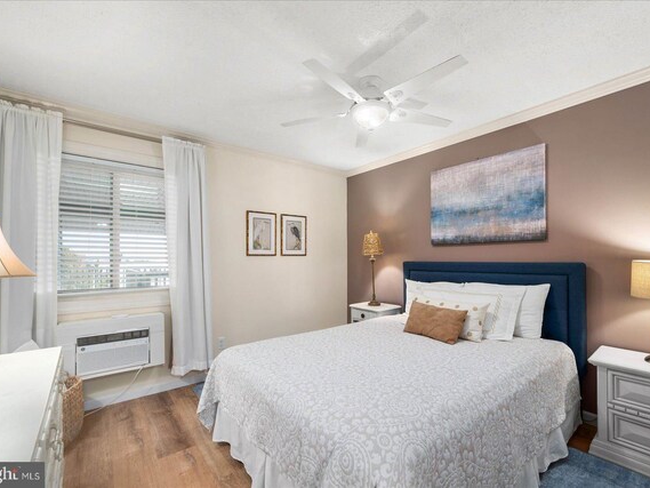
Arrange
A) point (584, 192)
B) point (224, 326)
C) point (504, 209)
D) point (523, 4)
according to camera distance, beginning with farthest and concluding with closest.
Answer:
point (224, 326)
point (504, 209)
point (584, 192)
point (523, 4)

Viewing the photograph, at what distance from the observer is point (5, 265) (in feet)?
4.36

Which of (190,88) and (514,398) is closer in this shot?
(514,398)

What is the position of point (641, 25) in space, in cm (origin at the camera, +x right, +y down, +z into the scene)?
(174, -120, 172)

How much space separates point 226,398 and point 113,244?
1894mm

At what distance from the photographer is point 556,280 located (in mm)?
2502

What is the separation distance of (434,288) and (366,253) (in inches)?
43.5

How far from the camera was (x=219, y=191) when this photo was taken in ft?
11.6

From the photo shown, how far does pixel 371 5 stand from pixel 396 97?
56 centimetres

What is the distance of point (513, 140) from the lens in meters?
2.88

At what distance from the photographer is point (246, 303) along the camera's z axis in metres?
3.72

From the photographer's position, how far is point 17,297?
241cm

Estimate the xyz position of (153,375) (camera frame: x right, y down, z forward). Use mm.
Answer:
(-1658, 1273, 3132)

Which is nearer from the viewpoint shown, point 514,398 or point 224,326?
point 514,398

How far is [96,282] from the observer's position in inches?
115

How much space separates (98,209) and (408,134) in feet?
9.96

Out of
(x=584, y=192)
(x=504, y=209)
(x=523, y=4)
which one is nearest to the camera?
(x=523, y=4)

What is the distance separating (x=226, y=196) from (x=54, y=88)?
161cm

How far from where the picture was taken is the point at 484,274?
9.76ft

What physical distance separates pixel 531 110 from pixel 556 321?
1774mm

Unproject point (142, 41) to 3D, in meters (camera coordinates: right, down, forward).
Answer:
(-1.07, -1.18, 1.90)

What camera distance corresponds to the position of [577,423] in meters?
2.35

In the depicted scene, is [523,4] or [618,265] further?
[618,265]
